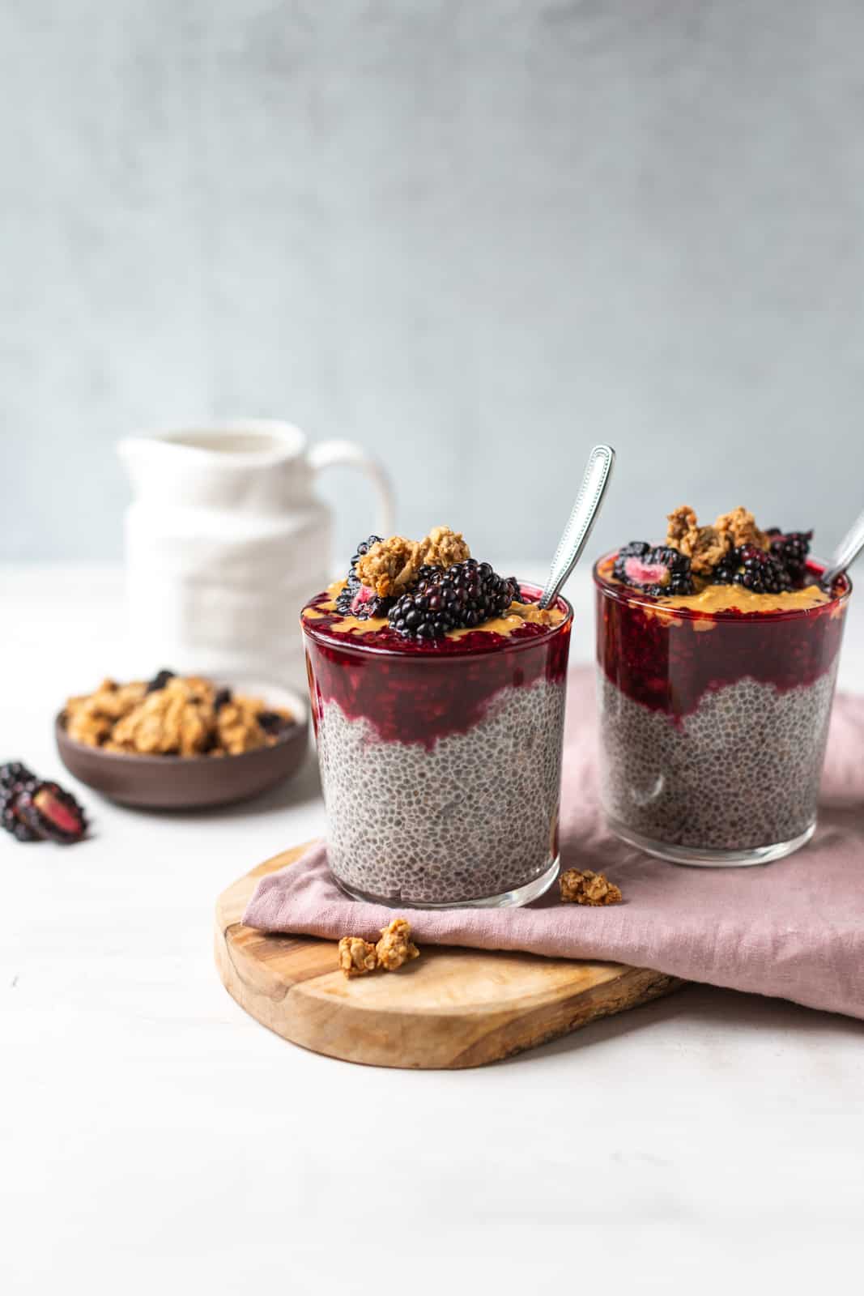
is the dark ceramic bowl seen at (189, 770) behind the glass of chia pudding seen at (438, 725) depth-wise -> yes
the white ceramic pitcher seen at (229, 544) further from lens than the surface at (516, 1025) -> yes
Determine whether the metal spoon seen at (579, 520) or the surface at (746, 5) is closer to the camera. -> the metal spoon seen at (579, 520)
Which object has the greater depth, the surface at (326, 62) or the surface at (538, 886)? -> the surface at (326, 62)
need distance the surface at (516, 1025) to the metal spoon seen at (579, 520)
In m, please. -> 0.156 m
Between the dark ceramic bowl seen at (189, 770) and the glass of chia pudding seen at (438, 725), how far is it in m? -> 0.158 m
